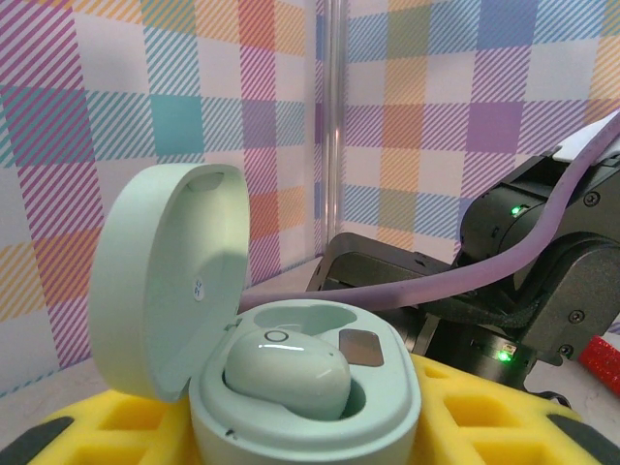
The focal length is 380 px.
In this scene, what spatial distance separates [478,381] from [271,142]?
717 mm

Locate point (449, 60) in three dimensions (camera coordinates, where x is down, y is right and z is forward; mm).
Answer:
(-322, 268, 701)

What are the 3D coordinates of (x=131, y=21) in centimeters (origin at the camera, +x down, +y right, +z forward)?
(-28.3, -23.1, 50.2)

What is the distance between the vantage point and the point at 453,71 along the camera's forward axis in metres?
0.700

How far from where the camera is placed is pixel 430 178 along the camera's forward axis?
77.3cm

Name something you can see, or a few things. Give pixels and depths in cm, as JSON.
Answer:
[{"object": "mint-green oval plastic charging case", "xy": [310, 412], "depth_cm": 6.0}]

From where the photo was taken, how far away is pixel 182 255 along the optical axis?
79 millimetres

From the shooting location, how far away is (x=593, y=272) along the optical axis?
148mm

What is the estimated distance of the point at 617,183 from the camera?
0.497 feet

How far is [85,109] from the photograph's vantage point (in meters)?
0.477

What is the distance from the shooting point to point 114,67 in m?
0.495

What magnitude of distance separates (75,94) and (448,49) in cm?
62.0

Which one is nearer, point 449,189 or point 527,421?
point 527,421

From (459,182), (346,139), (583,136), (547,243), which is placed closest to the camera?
(547,243)

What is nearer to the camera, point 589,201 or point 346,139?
point 589,201

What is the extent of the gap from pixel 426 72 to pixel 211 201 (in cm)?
75.5

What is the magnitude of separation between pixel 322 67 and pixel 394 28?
0.168 meters

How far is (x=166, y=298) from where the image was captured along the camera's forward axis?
0.071 metres
